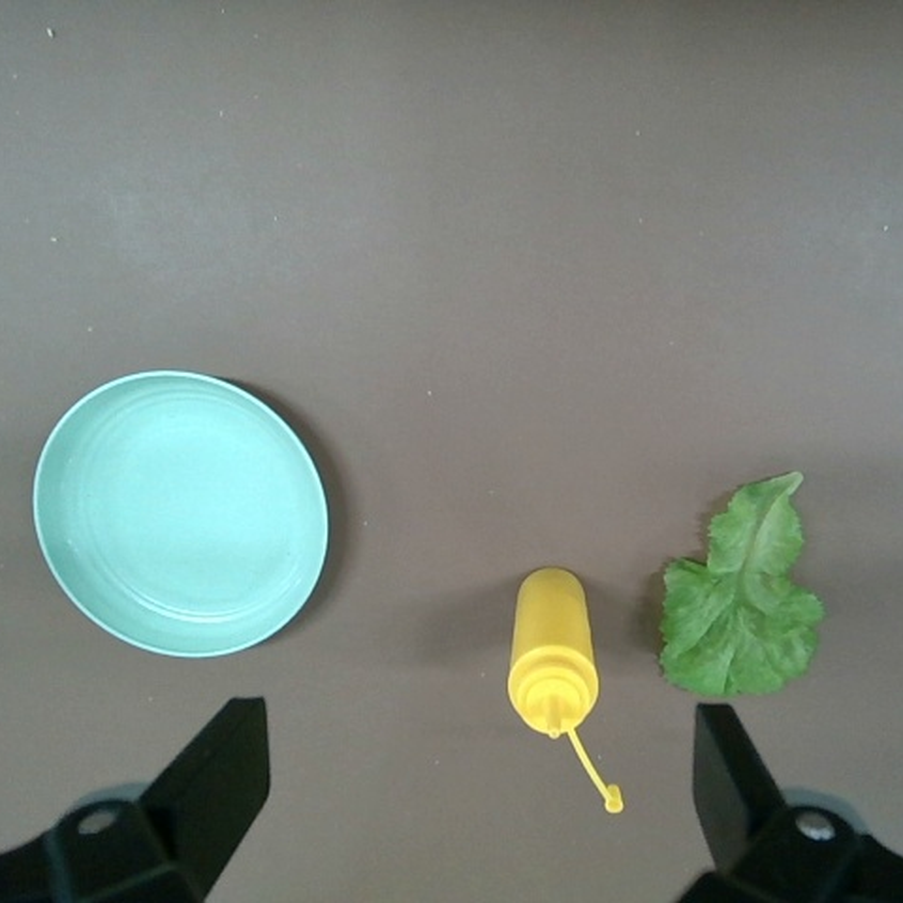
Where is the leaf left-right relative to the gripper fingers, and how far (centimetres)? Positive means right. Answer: +15.5
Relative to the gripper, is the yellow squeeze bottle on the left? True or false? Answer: False
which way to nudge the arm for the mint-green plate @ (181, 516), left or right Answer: left
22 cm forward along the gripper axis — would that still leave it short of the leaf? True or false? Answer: True
